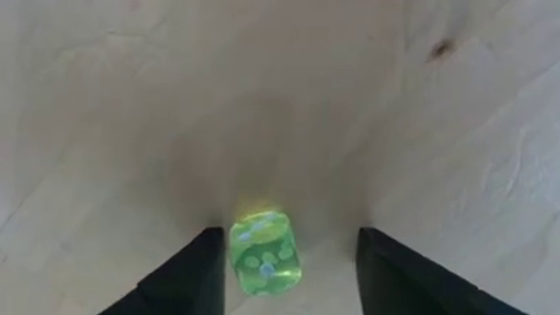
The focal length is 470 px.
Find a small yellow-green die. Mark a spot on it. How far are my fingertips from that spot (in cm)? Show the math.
Where the fingertips would meet: pixel (285, 249), depth ≈ 11.0 cm
Small yellow-green die: pixel (264, 255), depth ≈ 10.2 cm
Forward = object depth − fingertip depth = 10.2 − 11.0 = -0.8 cm
Right of the fingertips ≈ -0.5 cm
Down from the fingertips ≈ 0.0 cm
Distance = √(forward² + right² + down²) = √((-0.8)² + (-0.5)² + 0.0²) = 0.9 cm
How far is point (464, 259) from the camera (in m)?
0.117
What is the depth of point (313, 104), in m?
0.103
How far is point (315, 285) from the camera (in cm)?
11.9
